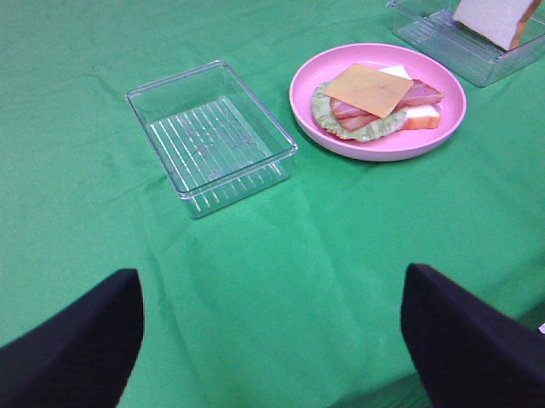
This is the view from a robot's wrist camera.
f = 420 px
Is it more than 77 centimeters from the camera to pixel (330, 325)?
1. Yes
2. No

2.

Estimate depth: pixel (190, 318).
1. 10.6 centimeters
2. 36.9 centimeters
3. 19.8 centimeters
4. 5.7 centimeters

2.

i need the depth for pixel (278, 110)
1. 54.7 centimeters
2. 32.7 centimeters
3. 19.6 centimeters
4. 91.3 centimeters

1.

Given 60 centimeters, is pixel (373, 224) nearer the camera than that?
1. Yes
2. No

1.

Calculate the distance from pixel (330, 325) to pixel (233, 83).
1. 31.4 centimeters
2. 19.8 centimeters

1.

Pixel (134, 378) is how far from the camera?
1. 24.1 centimeters
2. 33.8 centimeters

2.

